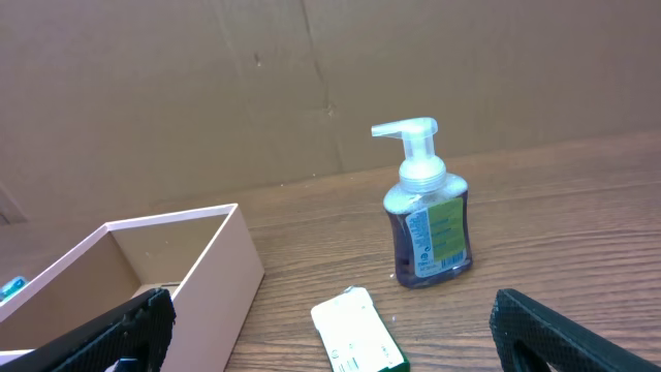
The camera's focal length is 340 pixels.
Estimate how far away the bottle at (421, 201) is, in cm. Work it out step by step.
Real size ≈ 7.8 cm
Endpoints: (385, 208), (467, 194)
Apparent size = √((467 − 385)² + (208 − 194)²) = 83 px
Depth = focal length × real size ÷ apparent size = 340 × 7.8 ÷ 83 = 32.0 cm
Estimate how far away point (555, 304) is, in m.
0.292
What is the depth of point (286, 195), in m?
0.614
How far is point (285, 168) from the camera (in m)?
0.656
